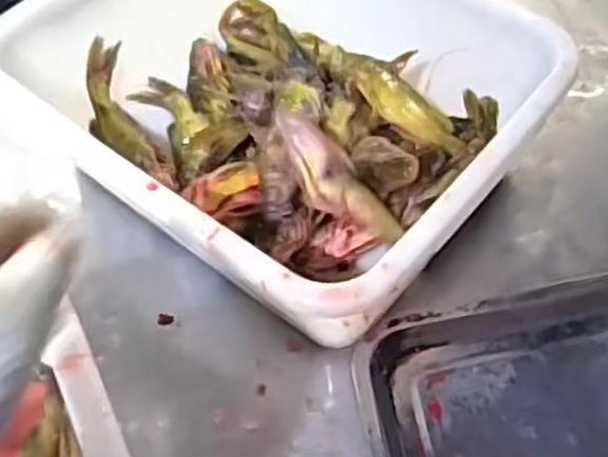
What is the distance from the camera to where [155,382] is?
565mm

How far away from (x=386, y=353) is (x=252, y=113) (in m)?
0.221

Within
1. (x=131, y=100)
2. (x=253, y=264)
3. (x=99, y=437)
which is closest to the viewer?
(x=99, y=437)

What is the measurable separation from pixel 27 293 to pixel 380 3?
1.495 ft

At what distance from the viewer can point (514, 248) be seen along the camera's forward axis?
595mm

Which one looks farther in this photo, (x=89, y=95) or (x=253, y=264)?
(x=89, y=95)

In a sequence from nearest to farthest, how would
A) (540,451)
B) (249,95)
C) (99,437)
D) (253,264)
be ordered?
(99,437)
(253,264)
(540,451)
(249,95)

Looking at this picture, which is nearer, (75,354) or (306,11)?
(75,354)

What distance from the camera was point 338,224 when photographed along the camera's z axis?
570 millimetres

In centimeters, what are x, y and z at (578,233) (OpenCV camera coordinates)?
(21.7, 0.4, 59.1)

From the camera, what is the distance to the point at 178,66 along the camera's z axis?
0.722 metres

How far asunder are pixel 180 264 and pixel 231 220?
0.056m

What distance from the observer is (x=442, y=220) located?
46.3 centimetres

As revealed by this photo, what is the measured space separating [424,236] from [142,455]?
25.7 cm

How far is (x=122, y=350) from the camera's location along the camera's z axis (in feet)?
1.886

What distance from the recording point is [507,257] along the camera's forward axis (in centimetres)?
59.4

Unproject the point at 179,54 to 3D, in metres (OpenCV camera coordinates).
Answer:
(-0.118, -0.165, 0.719)

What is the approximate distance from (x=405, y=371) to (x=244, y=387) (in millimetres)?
114

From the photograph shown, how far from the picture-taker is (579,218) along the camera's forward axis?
0.598 m

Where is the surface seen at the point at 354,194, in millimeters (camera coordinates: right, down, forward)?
(37, -25, 554)

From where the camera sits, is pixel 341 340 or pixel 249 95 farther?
pixel 249 95

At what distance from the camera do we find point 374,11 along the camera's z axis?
662 mm

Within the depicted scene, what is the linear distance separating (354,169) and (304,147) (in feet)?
0.137
